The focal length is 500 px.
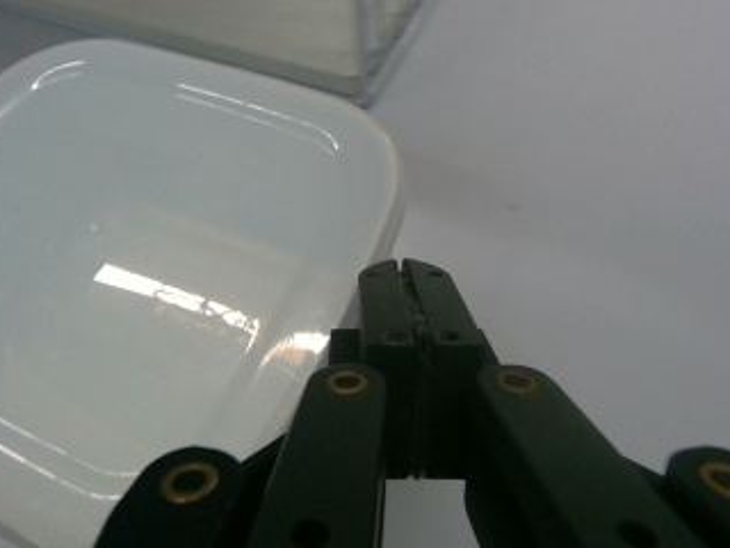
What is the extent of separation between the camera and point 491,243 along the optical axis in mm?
178

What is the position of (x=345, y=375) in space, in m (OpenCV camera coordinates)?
(-0.003, 0.015, 0.074)

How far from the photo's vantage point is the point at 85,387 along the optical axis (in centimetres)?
16.5

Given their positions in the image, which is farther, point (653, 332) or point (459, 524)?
point (653, 332)

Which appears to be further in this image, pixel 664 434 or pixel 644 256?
pixel 644 256

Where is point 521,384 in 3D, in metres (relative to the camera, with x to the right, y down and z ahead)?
(0.023, 0.016, 0.073)

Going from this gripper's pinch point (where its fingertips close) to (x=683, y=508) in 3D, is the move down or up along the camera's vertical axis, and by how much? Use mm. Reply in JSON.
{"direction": "down", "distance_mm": 20}

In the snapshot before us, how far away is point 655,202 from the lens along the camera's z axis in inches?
7.16

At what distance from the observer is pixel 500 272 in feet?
0.56

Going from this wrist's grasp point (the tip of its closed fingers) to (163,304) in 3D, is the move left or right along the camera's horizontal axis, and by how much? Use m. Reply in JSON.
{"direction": "left", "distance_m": 0.079}

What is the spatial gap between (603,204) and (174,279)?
0.16 m

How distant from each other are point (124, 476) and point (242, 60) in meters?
0.17

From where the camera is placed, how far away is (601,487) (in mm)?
52

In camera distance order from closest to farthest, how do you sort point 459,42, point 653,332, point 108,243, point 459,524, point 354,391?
point 354,391 → point 459,524 → point 653,332 → point 108,243 → point 459,42

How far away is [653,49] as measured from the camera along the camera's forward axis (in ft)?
0.72

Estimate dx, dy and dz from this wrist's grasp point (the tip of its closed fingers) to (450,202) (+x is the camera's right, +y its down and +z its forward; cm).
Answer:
(2.5, -3.4, 7.5)

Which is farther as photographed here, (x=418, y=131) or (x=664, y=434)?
(x=418, y=131)

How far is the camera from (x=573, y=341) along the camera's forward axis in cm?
15.9

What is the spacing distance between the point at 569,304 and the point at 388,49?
128 millimetres

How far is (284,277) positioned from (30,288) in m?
0.10

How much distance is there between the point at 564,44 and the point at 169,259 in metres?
0.19

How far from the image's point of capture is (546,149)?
196 millimetres

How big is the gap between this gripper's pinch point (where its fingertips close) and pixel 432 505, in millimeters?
65

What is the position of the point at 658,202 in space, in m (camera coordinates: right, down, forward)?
(0.107, -0.026, 0.182)

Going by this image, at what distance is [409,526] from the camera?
13.7cm

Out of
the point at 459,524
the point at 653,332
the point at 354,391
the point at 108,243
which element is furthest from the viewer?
the point at 108,243
